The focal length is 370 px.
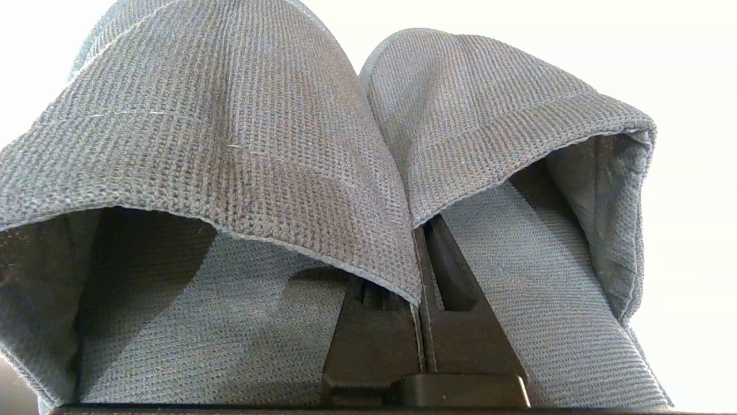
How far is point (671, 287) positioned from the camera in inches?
21.80

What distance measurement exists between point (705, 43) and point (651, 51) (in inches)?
2.89

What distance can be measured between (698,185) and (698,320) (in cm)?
20.9

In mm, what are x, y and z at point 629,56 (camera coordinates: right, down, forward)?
(356, -204, 499)

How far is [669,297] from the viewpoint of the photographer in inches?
21.89

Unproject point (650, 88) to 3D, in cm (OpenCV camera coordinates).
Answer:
(39.1, -16.3, 50.7)

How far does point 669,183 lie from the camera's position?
52.8cm

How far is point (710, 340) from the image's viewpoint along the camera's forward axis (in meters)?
0.569

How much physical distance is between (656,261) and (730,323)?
162 mm

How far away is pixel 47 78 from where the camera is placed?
486 mm

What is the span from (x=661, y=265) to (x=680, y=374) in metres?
0.187

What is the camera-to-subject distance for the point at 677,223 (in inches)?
21.20

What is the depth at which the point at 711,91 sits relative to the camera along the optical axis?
1.672 ft

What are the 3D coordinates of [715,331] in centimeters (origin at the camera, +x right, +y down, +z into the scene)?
(54.0, 19.4, 56.7)

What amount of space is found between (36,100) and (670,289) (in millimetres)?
938

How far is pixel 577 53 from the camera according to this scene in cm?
49.5

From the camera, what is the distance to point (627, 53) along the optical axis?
1.635 ft

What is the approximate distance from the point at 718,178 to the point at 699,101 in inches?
4.59
